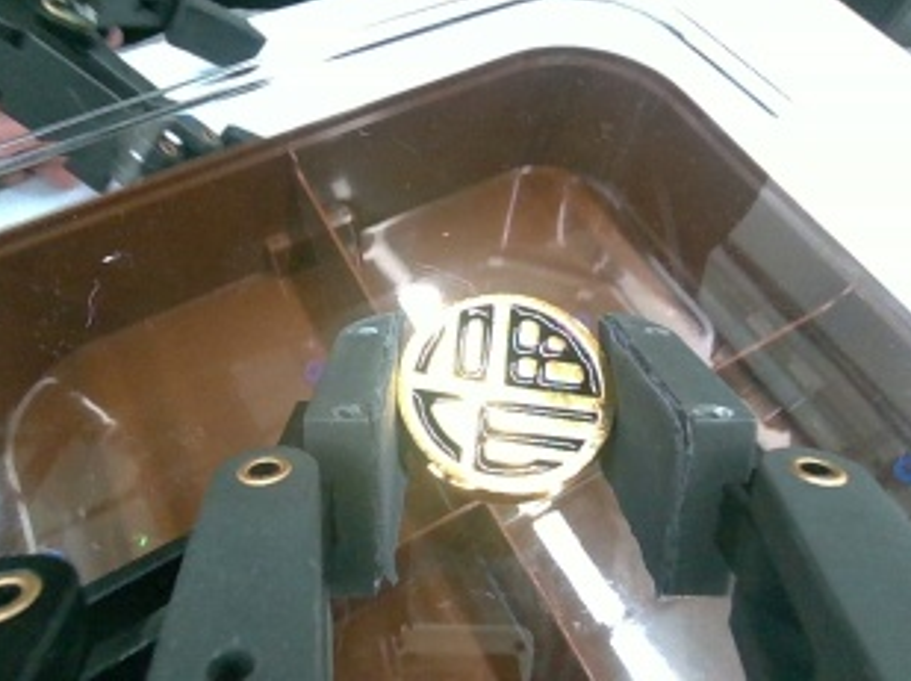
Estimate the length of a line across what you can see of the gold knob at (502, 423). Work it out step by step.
Physical span ≈ 2.9 cm
Edge pixels: (502, 296), (502, 493)
Span in the image = 493 - 296 = 197 px
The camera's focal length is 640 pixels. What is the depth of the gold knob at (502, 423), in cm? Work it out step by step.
Depth = focal length × physical span / span in the image = 640 × 2.9 / 197 = 9.4 cm
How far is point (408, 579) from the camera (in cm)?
18.9
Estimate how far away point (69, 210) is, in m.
0.175
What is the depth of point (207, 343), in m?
0.219
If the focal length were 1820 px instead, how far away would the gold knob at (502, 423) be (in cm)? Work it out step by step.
Depth = focal length × physical span / span in the image = 1820 × 2.9 / 197 = 26.8 cm
